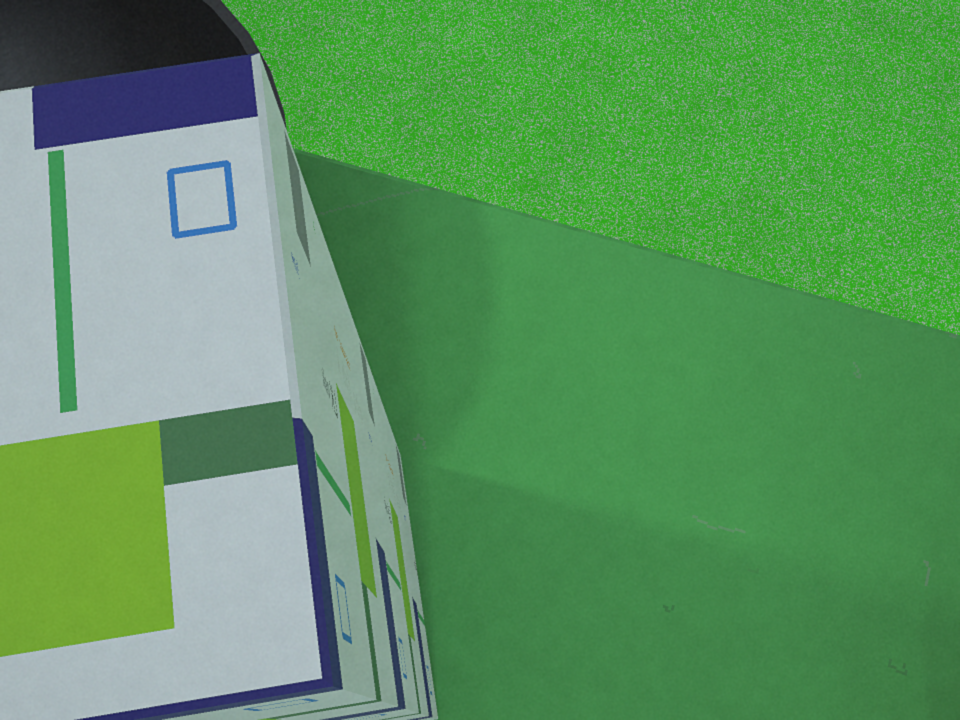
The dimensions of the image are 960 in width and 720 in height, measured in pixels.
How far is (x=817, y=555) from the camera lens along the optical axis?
29.1cm

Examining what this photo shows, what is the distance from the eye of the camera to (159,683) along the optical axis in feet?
0.337

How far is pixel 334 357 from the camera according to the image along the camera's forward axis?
155 mm

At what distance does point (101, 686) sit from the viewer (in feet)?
0.337

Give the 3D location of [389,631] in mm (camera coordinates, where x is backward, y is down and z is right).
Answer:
(-175, 41, -14)

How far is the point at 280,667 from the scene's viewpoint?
103 mm

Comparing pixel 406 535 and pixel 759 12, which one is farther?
pixel 759 12

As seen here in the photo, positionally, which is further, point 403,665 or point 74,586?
point 403,665

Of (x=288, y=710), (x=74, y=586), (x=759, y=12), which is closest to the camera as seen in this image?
(x=74, y=586)

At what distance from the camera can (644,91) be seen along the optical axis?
4.088 feet

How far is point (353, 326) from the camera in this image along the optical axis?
20.1 cm

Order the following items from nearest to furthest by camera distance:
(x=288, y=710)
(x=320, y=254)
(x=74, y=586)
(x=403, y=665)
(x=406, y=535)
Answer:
(x=74, y=586)
(x=288, y=710)
(x=320, y=254)
(x=403, y=665)
(x=406, y=535)

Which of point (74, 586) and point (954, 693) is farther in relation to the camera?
point (954, 693)

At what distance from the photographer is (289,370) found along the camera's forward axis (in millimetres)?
112

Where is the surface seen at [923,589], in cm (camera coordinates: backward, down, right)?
(-28.8, 5.7, 11.1)

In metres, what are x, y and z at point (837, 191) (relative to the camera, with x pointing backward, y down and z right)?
(-1.205, -0.176, 0.374)

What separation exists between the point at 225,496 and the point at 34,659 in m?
0.022

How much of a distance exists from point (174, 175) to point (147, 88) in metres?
0.011

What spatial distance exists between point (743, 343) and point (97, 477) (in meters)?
0.227

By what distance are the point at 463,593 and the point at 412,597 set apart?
4.0 centimetres

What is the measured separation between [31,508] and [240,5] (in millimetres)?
1270

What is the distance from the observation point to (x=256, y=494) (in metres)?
0.108

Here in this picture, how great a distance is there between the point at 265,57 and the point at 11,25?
99.4cm
